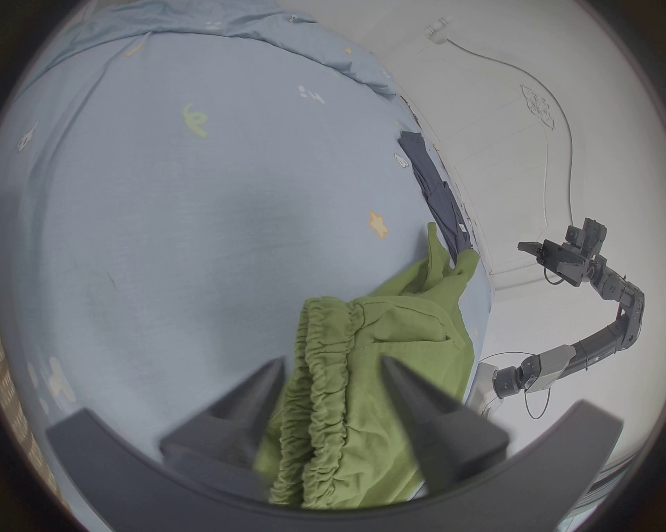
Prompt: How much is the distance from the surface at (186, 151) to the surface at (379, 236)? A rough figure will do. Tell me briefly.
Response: About 215 millimetres.

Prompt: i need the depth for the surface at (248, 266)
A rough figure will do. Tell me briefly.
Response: 118 millimetres, roughly.

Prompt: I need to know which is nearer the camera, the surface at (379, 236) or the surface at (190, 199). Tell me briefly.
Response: I'd say the surface at (190, 199).

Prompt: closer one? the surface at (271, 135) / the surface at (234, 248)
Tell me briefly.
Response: The closer one is the surface at (234, 248).

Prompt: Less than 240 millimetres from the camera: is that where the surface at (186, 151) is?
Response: Yes

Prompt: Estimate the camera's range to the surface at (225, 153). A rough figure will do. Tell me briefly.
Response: 124 millimetres or so.

